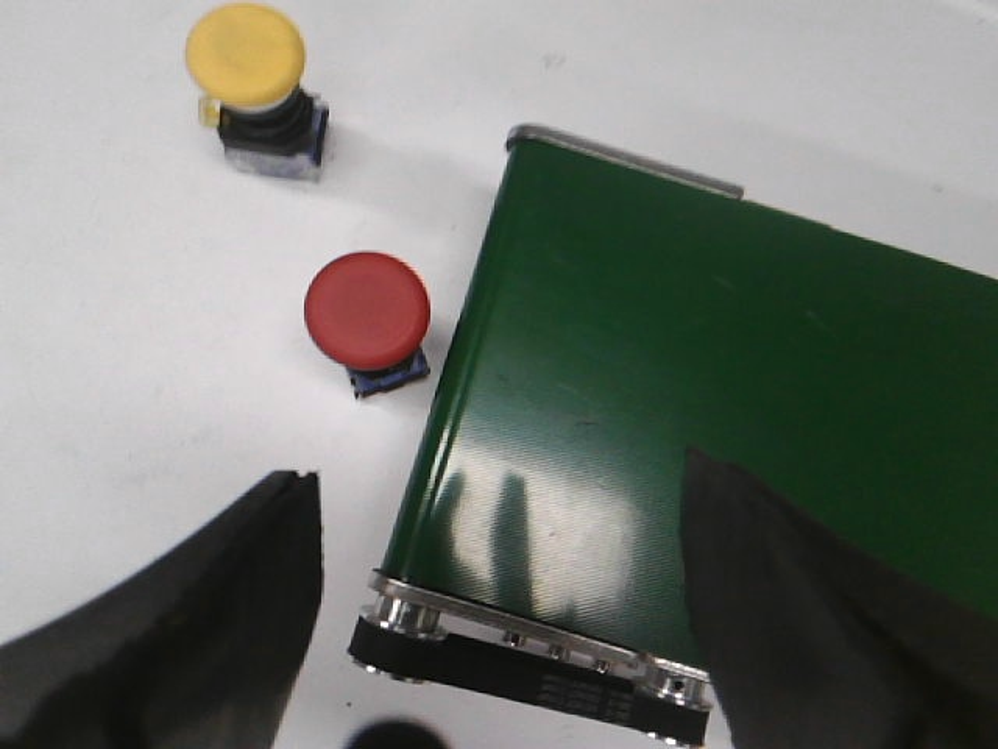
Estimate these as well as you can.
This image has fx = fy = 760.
The estimated width of the red button at (365,300) is 1.5 inches.
The distance between the lens and the yellow button at (244,47) is 10.0 inches.
The camera is separated from the red button at (365,300) by 9.3 inches.
